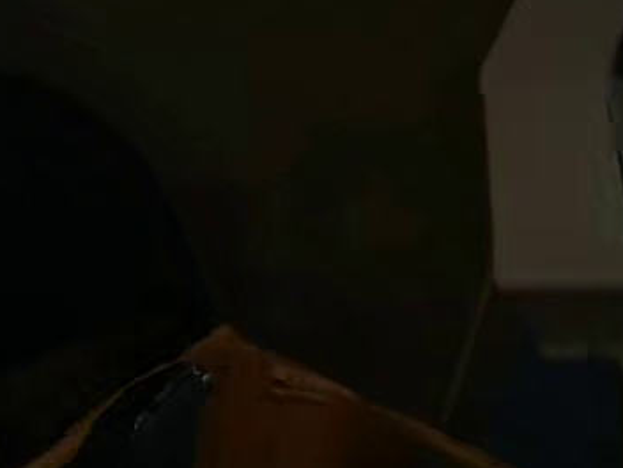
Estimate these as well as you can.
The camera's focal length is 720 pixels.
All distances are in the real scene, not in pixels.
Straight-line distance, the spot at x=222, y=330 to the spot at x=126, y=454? 434 mm.
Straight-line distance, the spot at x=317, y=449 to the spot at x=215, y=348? 102 mm.
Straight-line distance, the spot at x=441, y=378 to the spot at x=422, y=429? 301 mm.
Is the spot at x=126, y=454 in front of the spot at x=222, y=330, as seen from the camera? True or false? True.
